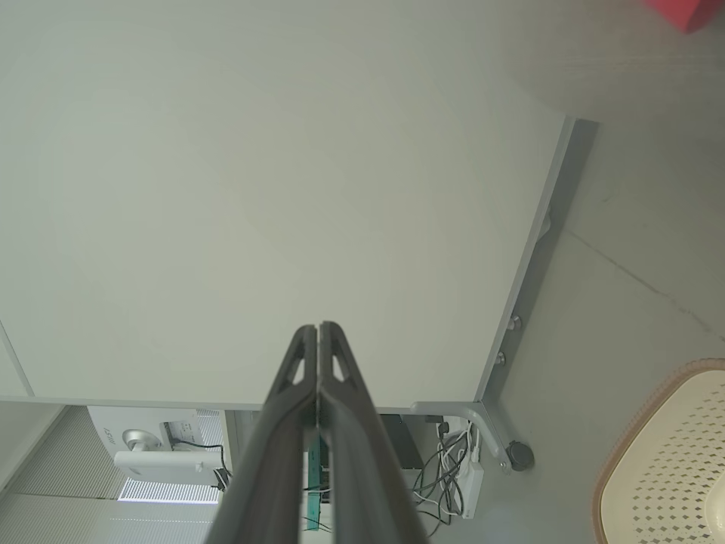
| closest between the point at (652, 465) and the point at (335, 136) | point at (652, 465) |
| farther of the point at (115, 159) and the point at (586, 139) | point at (586, 139) |
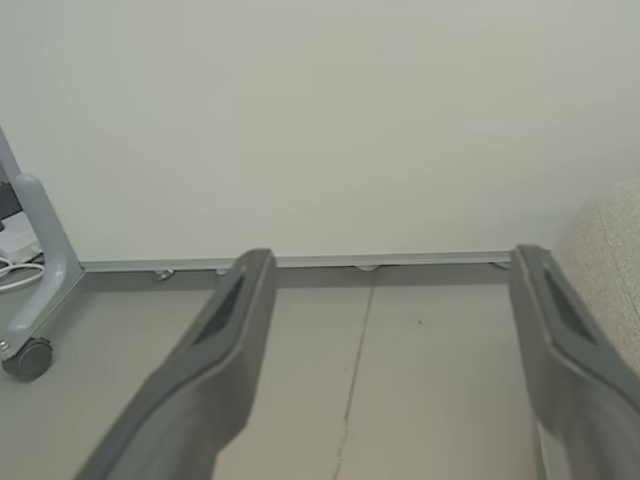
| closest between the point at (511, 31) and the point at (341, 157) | point at (511, 31) |
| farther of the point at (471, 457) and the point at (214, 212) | point at (214, 212) |
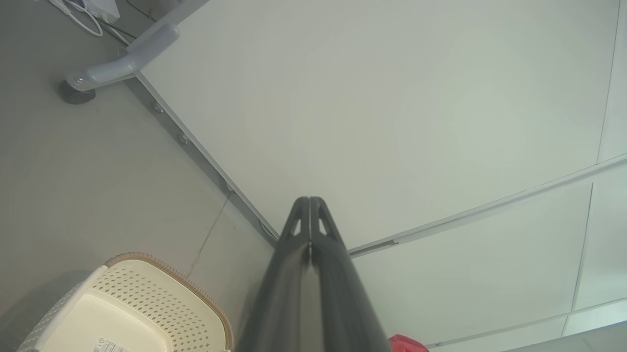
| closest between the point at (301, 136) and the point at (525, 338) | point at (301, 136) |
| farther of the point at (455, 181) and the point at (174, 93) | point at (455, 181) |
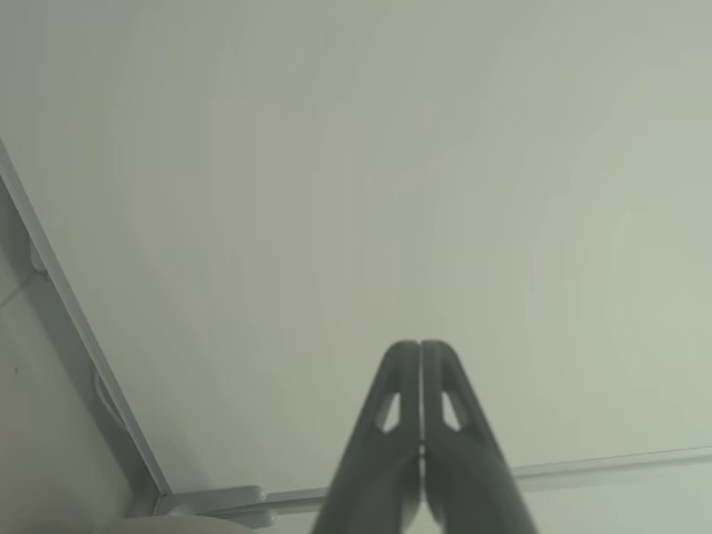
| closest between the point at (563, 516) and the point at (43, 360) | point at (43, 360) |
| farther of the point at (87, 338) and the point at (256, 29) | point at (87, 338) |
